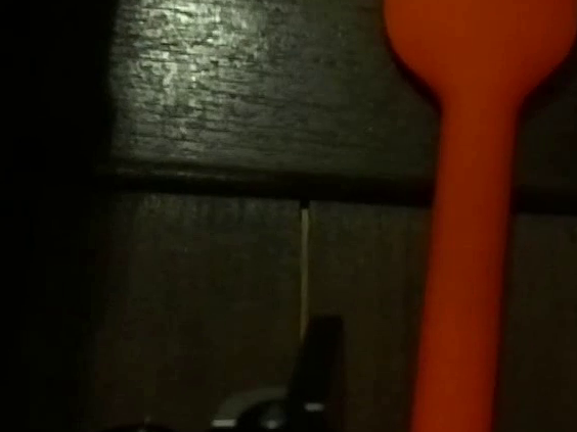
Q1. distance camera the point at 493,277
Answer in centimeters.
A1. About 18.6 cm.

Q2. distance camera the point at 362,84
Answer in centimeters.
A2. About 21.4 cm.

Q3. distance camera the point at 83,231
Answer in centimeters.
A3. About 20.5 cm.

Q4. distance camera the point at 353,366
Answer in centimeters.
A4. About 19.2 cm.

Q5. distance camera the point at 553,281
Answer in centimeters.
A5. About 19.6 cm.

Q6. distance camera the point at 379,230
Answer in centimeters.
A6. About 20.3 cm.

